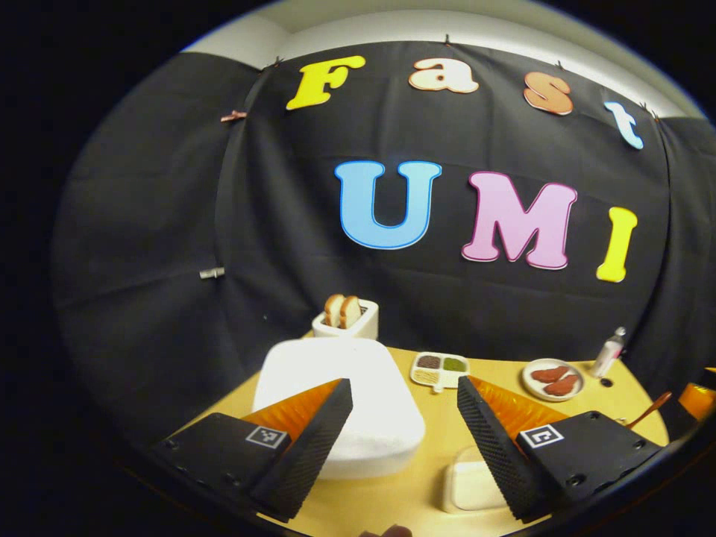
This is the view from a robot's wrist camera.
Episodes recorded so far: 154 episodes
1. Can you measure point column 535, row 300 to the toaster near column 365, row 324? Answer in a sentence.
Point column 535, row 300 and the toaster near column 365, row 324 are 0.514 metres apart.
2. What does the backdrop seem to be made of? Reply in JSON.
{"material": "fabric"}
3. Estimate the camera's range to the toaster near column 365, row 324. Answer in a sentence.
Looking through the camera, the toaster near column 365, row 324 is about 0.626 metres away.
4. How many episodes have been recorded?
154 episodes
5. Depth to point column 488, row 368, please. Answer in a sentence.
The camera's distance to point column 488, row 368 comes out to 0.568 metres.
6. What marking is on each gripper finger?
A black-and-white square tag
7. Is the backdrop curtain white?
No, the backdrop curtain is black.
